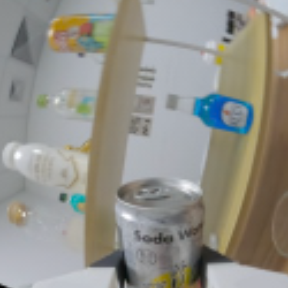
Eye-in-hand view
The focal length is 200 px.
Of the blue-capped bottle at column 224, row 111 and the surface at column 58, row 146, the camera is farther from the surface at column 58, row 146.
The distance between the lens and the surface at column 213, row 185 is 31.0 centimetres.
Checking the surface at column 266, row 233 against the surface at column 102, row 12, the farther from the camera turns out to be the surface at column 102, row 12.
